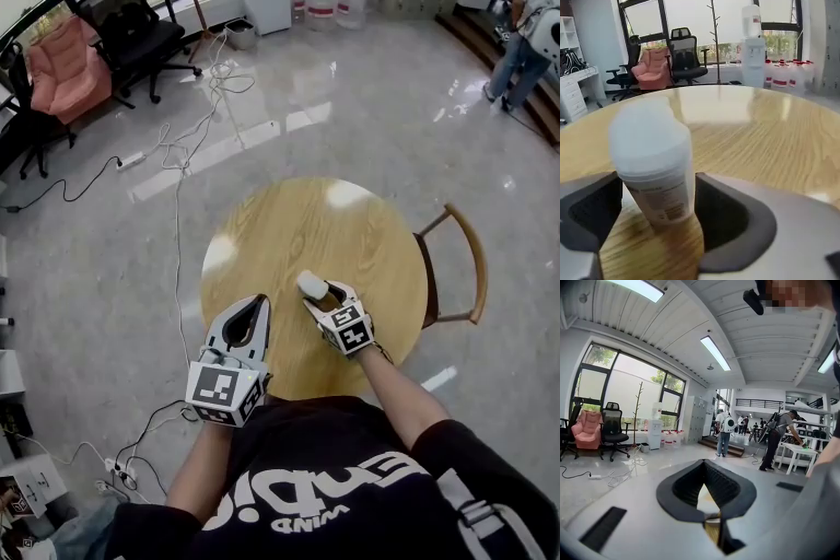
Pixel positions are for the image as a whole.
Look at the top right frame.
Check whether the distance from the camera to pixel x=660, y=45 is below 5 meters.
Yes

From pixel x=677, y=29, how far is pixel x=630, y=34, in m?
Roughly 1.12 meters in a straight line.

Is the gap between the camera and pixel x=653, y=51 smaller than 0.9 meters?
No

